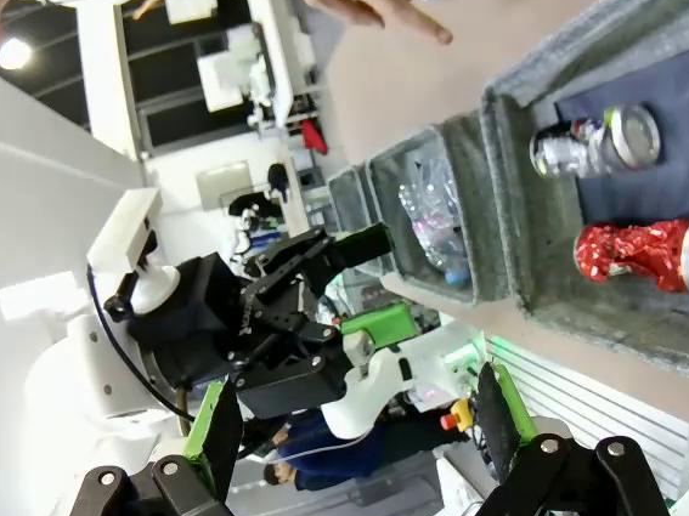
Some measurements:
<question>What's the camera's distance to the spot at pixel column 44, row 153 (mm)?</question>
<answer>Roughly 3056 mm.</answer>
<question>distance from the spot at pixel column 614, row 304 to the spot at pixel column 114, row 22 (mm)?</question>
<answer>Roughly 7063 mm.</answer>
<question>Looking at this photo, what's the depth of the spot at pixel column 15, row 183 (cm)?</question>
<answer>Roughly 247.0 cm.</answer>
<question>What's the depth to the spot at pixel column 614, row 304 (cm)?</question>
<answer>Roughly 33.0 cm.</answer>
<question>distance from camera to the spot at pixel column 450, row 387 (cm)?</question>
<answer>Roughly 103.6 cm.</answer>
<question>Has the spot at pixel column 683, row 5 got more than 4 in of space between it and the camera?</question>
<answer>Yes.</answer>
